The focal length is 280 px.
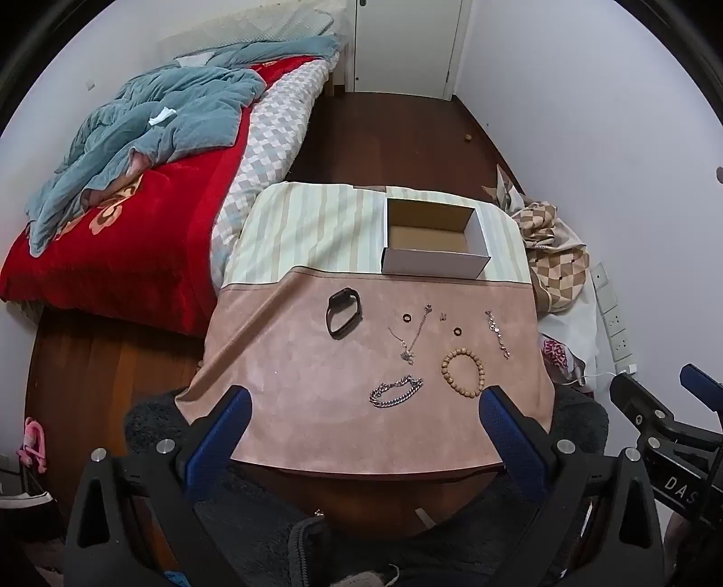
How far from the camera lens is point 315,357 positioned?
0.40 meters

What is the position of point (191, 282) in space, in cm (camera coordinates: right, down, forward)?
(-35.0, -4.8, 48.3)

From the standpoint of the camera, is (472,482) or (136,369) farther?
(136,369)

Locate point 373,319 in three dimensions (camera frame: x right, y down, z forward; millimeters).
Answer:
(15, 21, 435)

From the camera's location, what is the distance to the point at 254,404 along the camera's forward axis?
364mm

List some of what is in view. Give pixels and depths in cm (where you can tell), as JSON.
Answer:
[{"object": "black wristband", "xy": [343, 312], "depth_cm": 43.8}, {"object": "empty white cardboard box", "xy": [433, 239], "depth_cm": 51.5}, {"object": "thin necklace", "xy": [407, 354]}, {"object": "silver link bracelet", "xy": [497, 333]}, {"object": "door", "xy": [406, 40]}, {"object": "red blanket", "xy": [135, 235], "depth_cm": 43.4}]

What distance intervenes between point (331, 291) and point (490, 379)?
29.5 cm

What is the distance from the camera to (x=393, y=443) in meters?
0.35

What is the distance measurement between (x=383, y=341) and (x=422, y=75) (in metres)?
2.39

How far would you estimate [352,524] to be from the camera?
62.0 cm

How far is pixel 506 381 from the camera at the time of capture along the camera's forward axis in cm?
39.5

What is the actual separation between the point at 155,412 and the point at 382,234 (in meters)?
0.51

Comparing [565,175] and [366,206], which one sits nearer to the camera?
[366,206]

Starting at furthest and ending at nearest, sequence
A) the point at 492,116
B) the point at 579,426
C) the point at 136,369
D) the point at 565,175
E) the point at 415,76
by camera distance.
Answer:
1. the point at 415,76
2. the point at 492,116
3. the point at 565,175
4. the point at 136,369
5. the point at 579,426

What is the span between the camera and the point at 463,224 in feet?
1.67

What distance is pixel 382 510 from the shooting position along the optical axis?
0.64 metres

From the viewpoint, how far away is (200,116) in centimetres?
54.5

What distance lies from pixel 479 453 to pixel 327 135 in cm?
172.7
